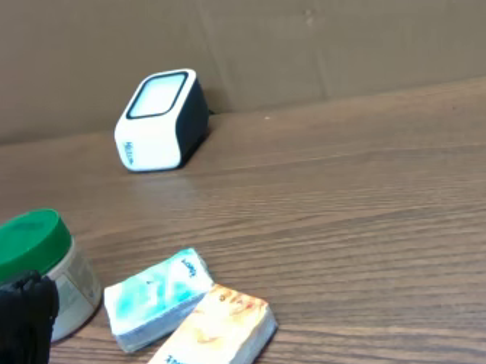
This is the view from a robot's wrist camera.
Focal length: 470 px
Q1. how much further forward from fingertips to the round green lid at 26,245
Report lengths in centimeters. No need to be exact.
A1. 20 centimeters

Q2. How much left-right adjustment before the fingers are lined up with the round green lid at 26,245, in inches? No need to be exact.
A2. Left 8 inches

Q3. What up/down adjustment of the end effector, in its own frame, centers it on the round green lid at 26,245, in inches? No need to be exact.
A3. Down 6 inches

